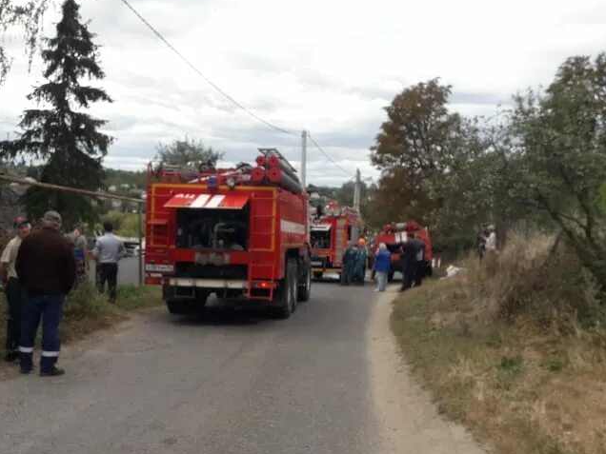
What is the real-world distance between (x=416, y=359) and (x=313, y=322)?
4.91 metres

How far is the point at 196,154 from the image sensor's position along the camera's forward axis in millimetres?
65609

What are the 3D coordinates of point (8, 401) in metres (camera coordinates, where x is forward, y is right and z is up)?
(7.90, -2.71, -1.60)

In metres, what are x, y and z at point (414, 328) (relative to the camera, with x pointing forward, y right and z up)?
(14.77, 1.86, -1.70)

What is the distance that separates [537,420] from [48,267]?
17.0 feet

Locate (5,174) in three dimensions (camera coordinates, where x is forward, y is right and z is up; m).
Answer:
(12.56, -4.29, 0.76)

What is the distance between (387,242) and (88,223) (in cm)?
1019

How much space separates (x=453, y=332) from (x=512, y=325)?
1.02 m

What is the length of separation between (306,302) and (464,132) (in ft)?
27.6

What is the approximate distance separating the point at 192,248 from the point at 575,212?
20.0 ft

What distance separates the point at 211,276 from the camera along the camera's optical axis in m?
15.0

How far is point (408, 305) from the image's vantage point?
19.1m

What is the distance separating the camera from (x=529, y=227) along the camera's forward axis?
52.9 feet

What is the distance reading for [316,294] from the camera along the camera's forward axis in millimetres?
23680

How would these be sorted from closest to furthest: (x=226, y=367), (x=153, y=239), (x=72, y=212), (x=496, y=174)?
(x=226, y=367)
(x=496, y=174)
(x=153, y=239)
(x=72, y=212)

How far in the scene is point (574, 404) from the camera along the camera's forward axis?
818cm

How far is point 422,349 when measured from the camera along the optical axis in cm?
1226

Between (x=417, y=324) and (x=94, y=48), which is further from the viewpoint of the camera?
(x=94, y=48)

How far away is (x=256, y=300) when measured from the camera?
15447 mm

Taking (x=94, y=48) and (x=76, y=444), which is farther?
(x=94, y=48)

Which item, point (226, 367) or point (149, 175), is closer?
point (226, 367)

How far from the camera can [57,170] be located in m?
29.2

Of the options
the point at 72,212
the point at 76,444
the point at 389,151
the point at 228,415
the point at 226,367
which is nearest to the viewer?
the point at 76,444
